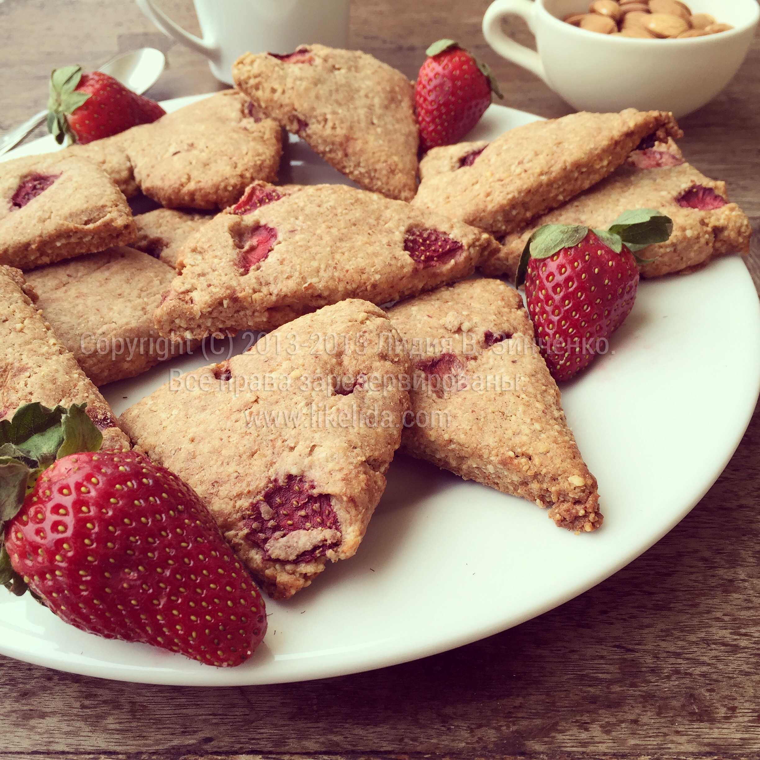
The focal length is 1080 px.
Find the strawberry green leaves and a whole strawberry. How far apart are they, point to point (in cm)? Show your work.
Strawberry green leaves: pixel (612, 237), depth ≈ 29.0 cm
Whole strawberry: pixel (584, 284), depth ≈ 28.3 cm
Difference in the image plane ≈ 1.6 cm
Depth difference = 29.0 − 28.3 = 0.7 cm
Total distance = √(difference in the image plane² + depth difference²) = √(1.6² + 0.7²) = 1.7 cm
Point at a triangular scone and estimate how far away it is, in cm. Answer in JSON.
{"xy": [311, 259], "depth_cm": 29.9}
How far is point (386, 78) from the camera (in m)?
0.365
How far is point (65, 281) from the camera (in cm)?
31.3
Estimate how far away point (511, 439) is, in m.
0.265
